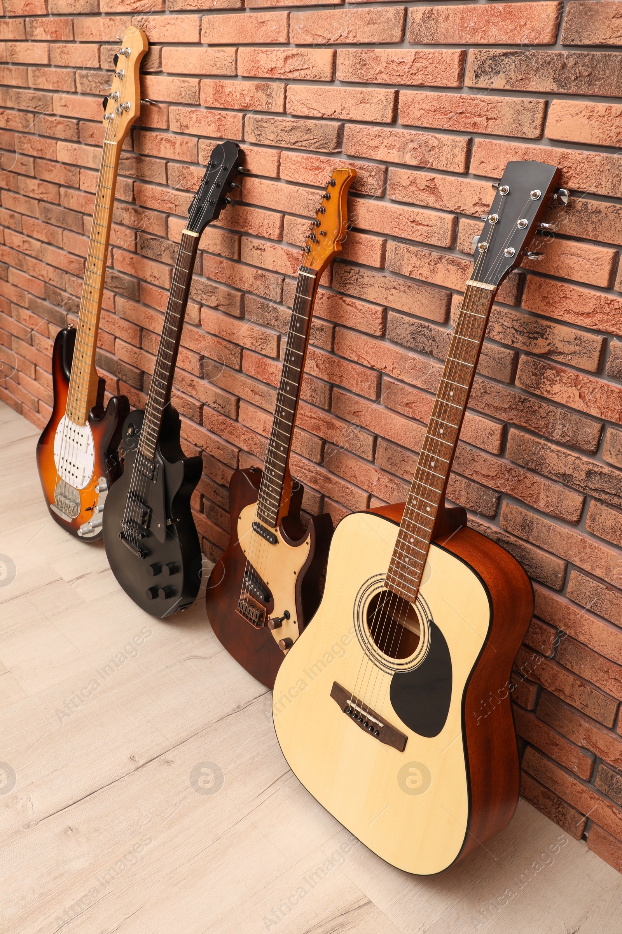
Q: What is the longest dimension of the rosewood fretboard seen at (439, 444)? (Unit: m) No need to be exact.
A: 0.5 meters
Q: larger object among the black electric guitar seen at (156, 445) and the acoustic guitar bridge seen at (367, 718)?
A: the black electric guitar
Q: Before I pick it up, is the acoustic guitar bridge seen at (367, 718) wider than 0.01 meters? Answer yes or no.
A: yes
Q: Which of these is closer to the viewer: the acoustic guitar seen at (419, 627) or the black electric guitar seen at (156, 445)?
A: the acoustic guitar
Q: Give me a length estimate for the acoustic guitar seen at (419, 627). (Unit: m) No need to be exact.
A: 1.0 meters
